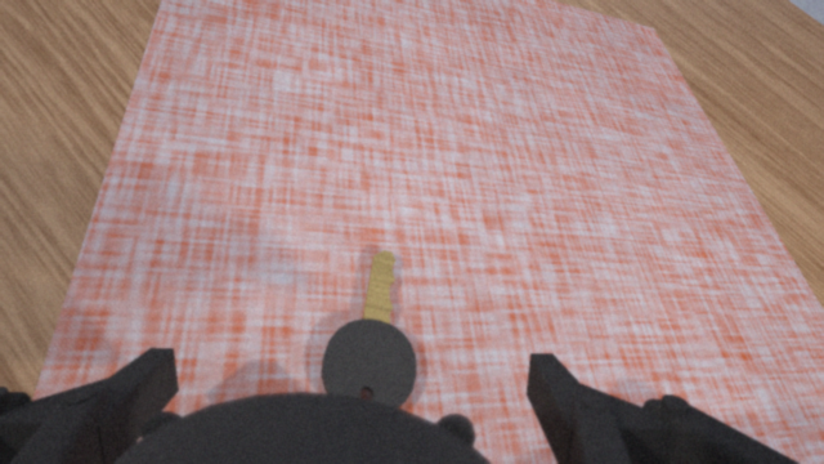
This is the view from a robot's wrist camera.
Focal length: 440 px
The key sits 1.0 in from the gripper's fingertips.
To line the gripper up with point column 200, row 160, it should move 2.2 in left and 1.7 in up.
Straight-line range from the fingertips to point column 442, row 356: 1.6 in.
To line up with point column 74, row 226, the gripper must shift left.
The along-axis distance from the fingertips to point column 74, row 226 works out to 1.2 in.
